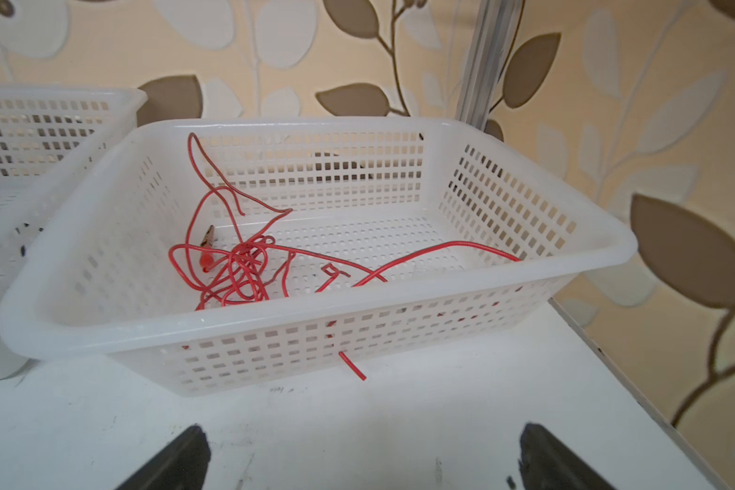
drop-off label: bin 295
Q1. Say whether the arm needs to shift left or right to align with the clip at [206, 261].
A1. left

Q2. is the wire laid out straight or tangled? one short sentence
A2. The wire is mostly tangled, with some loose ends.

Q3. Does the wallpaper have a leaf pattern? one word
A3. Yes

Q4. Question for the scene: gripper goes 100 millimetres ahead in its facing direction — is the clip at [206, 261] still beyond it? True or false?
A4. true

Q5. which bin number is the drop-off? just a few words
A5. bin 295

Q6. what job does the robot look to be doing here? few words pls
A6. handling wire at a basket

